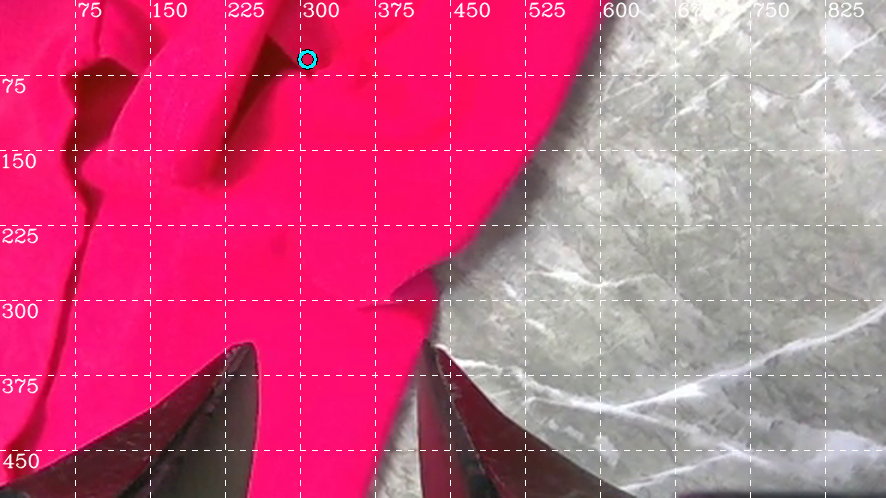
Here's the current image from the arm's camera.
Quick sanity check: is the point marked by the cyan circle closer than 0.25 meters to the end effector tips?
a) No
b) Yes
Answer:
b
